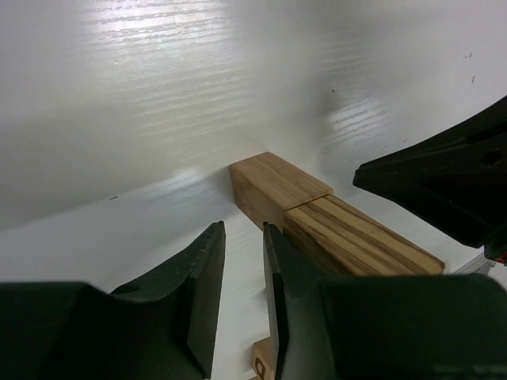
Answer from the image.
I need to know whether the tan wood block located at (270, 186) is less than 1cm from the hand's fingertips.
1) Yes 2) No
2) No
